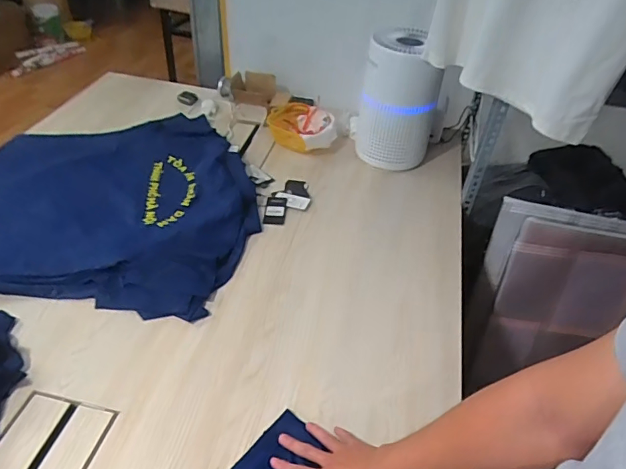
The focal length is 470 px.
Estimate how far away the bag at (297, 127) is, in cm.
133.1
